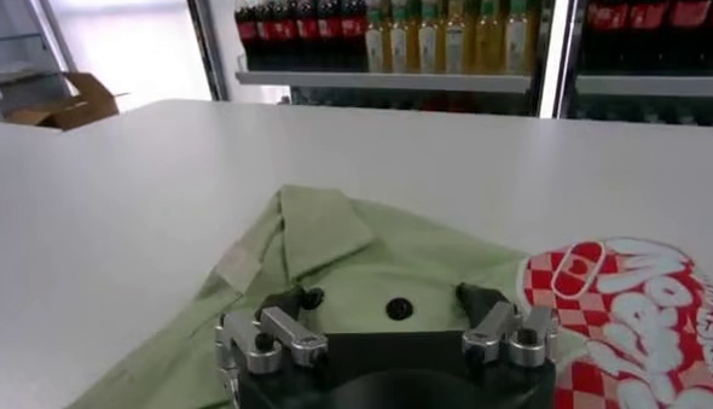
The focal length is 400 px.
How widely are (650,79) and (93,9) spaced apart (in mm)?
2721

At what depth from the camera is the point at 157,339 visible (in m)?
0.233

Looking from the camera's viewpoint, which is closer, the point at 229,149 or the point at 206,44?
the point at 229,149

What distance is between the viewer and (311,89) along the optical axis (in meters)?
1.492

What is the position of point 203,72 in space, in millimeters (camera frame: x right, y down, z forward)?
(-833, -718, 2226)

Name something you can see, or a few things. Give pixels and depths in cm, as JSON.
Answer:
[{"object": "collar", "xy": [319, 227], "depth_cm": 30.5}]

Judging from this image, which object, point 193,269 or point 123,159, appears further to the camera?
point 123,159

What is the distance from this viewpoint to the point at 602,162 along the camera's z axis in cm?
38.2

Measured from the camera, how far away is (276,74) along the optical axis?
123.6 cm

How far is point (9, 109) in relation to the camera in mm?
2490

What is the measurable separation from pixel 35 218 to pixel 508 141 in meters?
0.489

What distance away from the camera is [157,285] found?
28.4 cm

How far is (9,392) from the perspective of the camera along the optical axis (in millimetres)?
218

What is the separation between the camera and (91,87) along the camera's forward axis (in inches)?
98.82

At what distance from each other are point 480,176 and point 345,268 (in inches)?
7.15

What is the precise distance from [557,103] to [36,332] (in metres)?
0.920

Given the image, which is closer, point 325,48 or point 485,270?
point 485,270

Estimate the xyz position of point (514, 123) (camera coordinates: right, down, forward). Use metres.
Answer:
(0.194, -0.100, 0.486)
